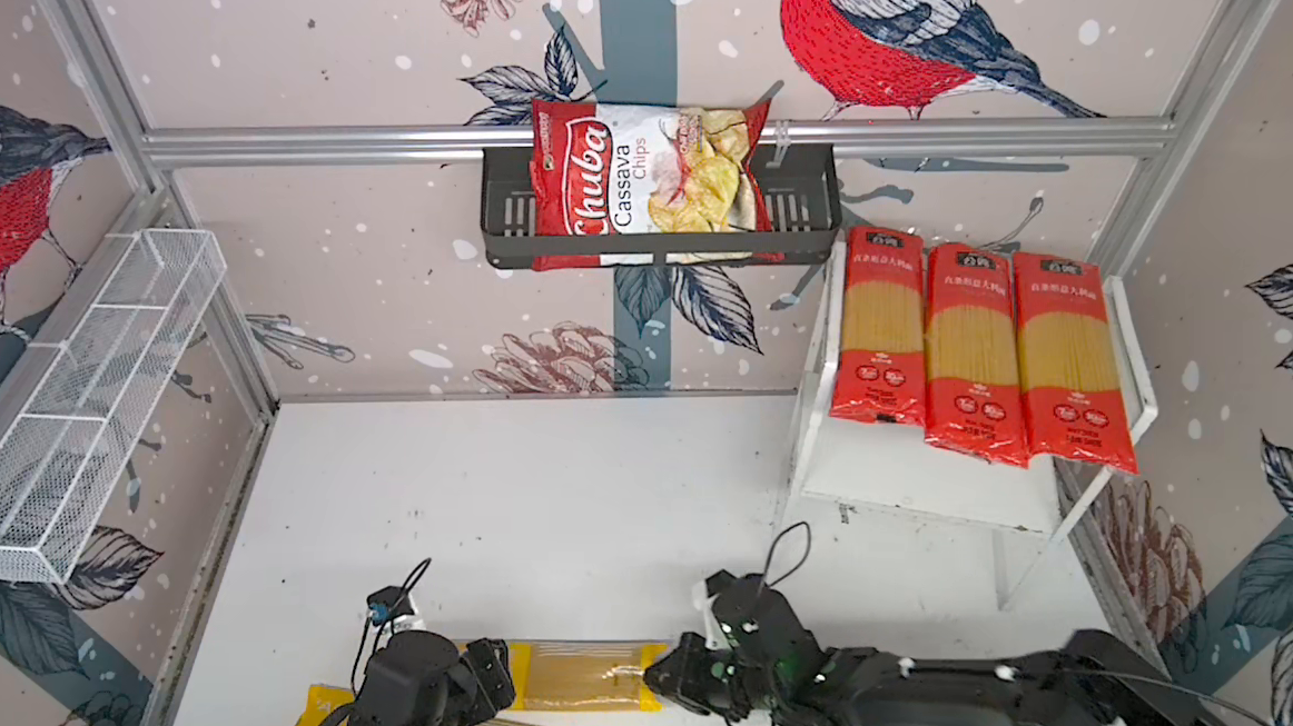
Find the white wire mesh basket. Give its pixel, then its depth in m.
(18, 517), 0.707 m
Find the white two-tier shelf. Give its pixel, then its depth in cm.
(1029, 507), 90.1 cm
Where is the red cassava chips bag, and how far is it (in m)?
(594, 167), 0.885 m
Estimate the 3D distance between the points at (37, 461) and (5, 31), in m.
0.421
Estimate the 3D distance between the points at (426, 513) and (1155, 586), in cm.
94.0
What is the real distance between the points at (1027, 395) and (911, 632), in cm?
35.5
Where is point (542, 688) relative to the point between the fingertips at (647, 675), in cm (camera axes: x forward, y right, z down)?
1.3, -11.7, 1.8
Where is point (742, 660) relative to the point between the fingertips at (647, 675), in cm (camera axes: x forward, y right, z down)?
-16.1, 7.9, -5.5
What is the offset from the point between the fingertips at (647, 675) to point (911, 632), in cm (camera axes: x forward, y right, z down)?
8.8, 32.6, -3.0
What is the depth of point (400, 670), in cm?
60.5
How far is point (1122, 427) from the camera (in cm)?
72.4
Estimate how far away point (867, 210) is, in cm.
105.8
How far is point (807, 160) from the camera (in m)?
0.946
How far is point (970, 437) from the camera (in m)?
0.708
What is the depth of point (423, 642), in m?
0.652
